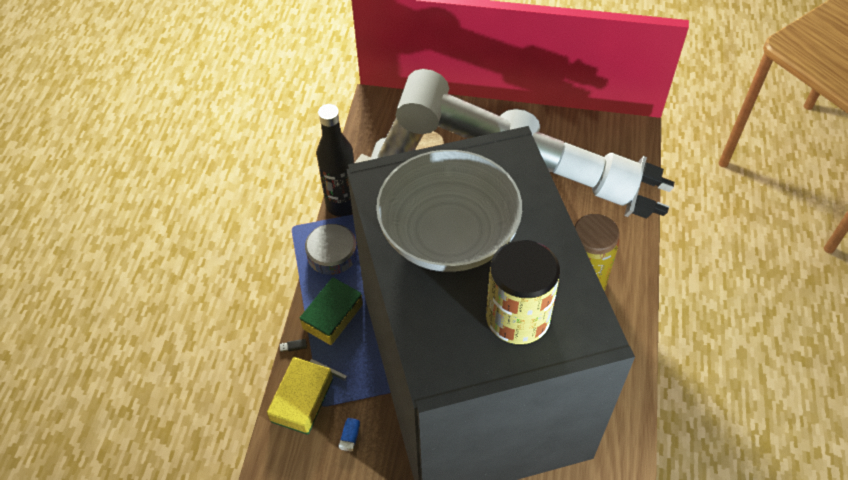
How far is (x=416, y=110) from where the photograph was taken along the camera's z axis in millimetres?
1234

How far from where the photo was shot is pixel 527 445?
110.1 centimetres

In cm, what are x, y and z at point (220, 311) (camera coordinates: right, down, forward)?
(-53.5, 18.8, 223.6)

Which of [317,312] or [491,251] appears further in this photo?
[317,312]

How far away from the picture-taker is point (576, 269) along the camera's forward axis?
102.9cm

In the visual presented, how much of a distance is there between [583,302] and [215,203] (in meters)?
1.650

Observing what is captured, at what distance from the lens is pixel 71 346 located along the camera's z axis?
85.94 inches

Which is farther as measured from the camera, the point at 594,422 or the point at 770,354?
the point at 770,354

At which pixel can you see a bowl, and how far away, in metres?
(449, 209), 1.079 metres

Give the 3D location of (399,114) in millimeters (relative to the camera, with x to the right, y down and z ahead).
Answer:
(-36, -184, 1250)

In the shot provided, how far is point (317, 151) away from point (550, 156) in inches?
14.73

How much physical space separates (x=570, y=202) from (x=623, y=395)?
368 mm

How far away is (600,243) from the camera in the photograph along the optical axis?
1.261 meters

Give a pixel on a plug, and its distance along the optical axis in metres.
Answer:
(293, 345), 1.326 metres

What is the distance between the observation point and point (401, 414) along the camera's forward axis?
3.793ft

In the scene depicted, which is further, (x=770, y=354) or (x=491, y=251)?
(x=770, y=354)

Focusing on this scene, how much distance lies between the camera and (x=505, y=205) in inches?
41.48

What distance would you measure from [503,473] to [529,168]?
41.8 cm

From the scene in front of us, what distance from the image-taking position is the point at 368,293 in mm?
1267
